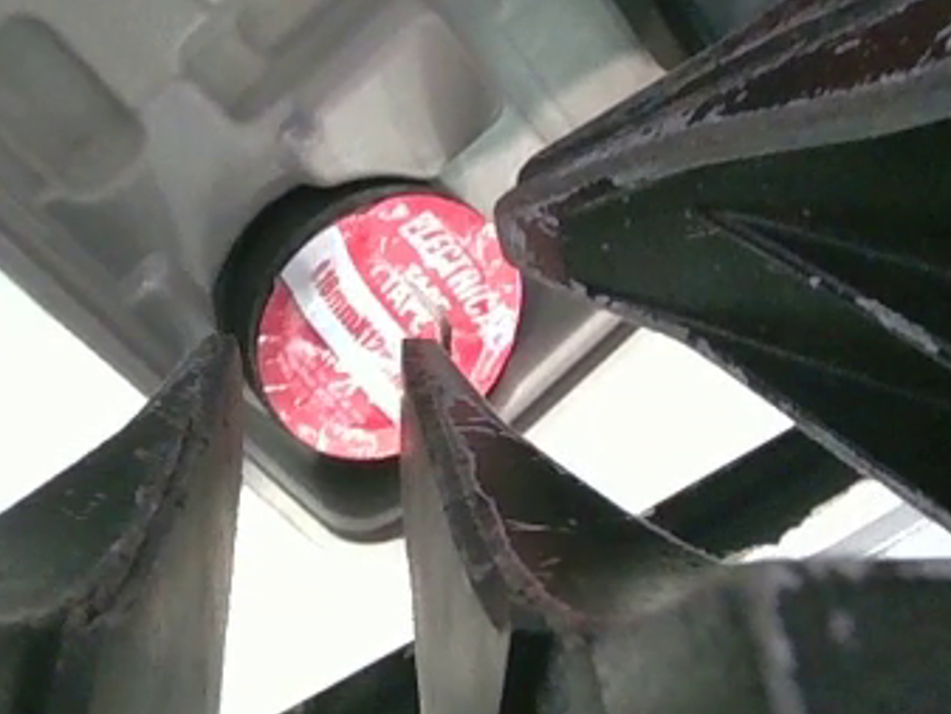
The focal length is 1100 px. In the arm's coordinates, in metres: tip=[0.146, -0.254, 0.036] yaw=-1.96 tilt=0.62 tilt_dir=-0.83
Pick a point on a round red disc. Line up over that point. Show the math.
Round red disc: pixel (402, 266)
Where the gripper would land: (300, 341)
Error right in the image ~ 0.016 m
Error up in the image ~ 0.009 m
Image right, in the arm's axes = (cos(yaw), sin(yaw)) = (cos(-1.96), sin(-1.96)) = (-0.379, -0.925)
Image up, in the arm's axes = (-sin(yaw), cos(yaw)) = (0.925, -0.379)
Move = error right * image right + error up * image up = 0.016 * (-0.379, -0.925) + 0.009 * (0.925, -0.379) = (0.002, -0.018) m
New position = tip + move = (0.146, -0.254) + (0.002, -0.018) = (0.148, -0.272) m
Length of the move = sqrt(0.002**2 + (-0.018)**2) = 0.018 m
Lined up before the move (within 0.02 m)? 0.018 < 0.02, so yes
